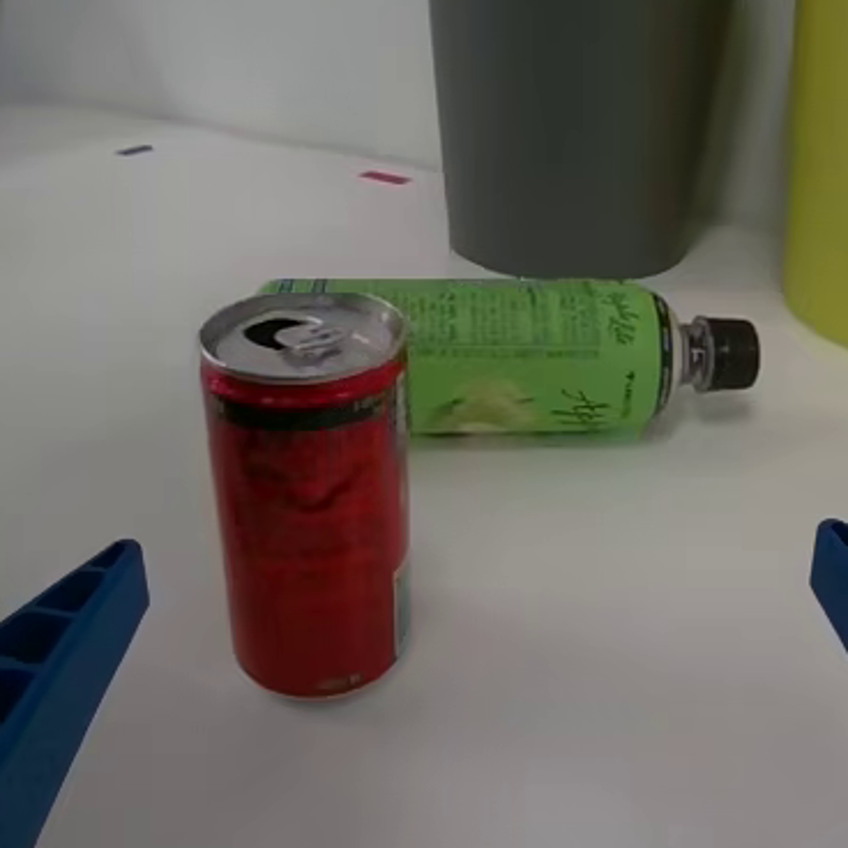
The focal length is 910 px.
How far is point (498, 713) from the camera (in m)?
0.253
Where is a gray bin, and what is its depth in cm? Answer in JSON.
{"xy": [577, 58], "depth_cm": 48.2}
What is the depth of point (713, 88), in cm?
53.8
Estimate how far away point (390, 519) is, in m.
0.240
